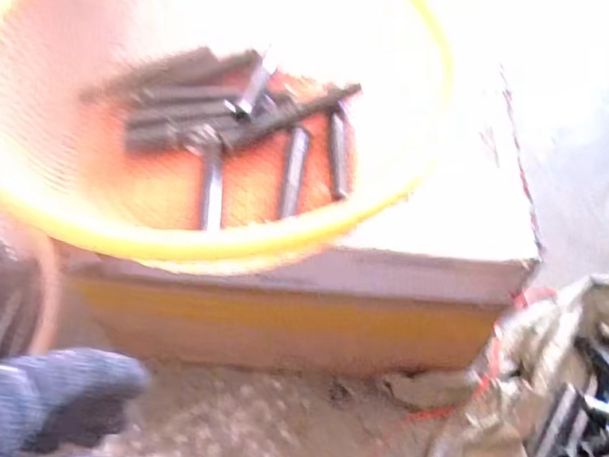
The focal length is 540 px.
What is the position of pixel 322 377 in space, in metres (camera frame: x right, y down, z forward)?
(0.023, 0.191, 0.697)

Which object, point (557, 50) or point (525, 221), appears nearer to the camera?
point (525, 221)

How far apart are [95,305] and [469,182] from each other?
17.39 inches

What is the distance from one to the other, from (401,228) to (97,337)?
0.38 metres

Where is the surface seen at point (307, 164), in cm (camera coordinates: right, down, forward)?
(0.3, -6.1, 52.1)

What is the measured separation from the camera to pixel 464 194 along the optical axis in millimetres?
536

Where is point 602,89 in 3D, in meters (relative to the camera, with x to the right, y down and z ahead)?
(0.569, -0.266, 1.046)

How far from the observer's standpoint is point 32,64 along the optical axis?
19.61 inches

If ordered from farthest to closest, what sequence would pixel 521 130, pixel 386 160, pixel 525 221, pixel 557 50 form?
pixel 557 50
pixel 521 130
pixel 386 160
pixel 525 221

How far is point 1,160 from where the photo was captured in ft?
1.29

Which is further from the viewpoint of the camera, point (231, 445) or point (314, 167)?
point (231, 445)

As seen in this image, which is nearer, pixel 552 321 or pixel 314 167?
pixel 314 167

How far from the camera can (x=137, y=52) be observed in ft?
1.92

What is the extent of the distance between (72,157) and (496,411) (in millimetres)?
548

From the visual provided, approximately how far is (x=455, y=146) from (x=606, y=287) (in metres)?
0.35

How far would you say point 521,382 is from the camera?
667mm

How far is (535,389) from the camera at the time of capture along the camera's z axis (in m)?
0.65

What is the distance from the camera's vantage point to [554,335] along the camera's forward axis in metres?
0.69

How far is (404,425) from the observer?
26.77 inches

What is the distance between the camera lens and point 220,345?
0.69 meters

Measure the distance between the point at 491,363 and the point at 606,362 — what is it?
0.487ft

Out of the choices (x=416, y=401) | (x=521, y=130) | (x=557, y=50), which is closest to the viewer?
(x=416, y=401)

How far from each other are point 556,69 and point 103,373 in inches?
43.45
